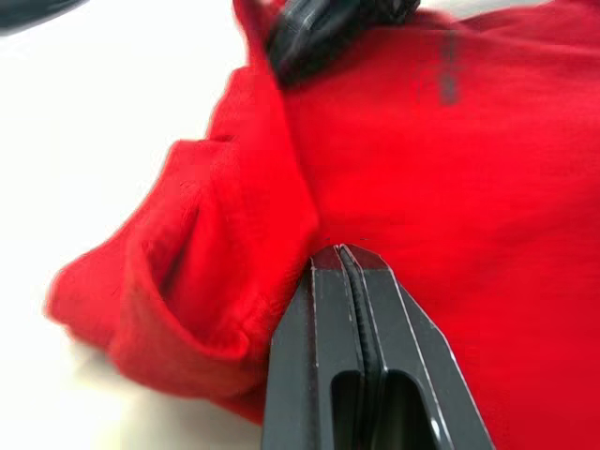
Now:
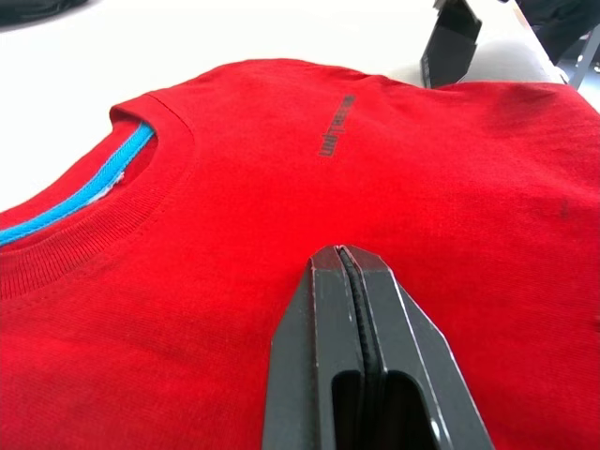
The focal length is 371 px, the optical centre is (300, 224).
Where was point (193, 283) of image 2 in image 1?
hidden
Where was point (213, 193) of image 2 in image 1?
[346, 170]
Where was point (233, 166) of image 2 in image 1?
[357, 141]
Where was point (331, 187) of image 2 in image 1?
[467, 149]
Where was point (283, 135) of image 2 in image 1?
[397, 102]
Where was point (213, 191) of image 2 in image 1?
[345, 169]
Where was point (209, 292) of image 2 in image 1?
hidden
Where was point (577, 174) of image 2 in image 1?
out of view
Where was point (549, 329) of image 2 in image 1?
out of view
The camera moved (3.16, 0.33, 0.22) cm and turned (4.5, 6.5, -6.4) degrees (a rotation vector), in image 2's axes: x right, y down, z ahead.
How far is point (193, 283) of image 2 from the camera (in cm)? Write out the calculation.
Same point in image 1: hidden, so can't triangulate
Estimated depth ≈ 9.9 cm
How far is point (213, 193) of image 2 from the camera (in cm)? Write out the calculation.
Same point in image 1: (346, 170)
Lens distortion: small
With the camera's turn undone = (346, 170) rotated by (-4.5, -6.5, 6.4) degrees = (308, 203)
Shift in x = 308 − 213 = 95 px
Pixels from centre = 308 − 300 = 8 px
Depth = (focal length × move right − pixels from centre × move ahead) ÷ shift = (371 × 3.16 − 8 × 0.22) ÷ 95 = (1172.36 − 1.76) ÷ 95 = 1170.6 ÷ 95 = 12.3 cm
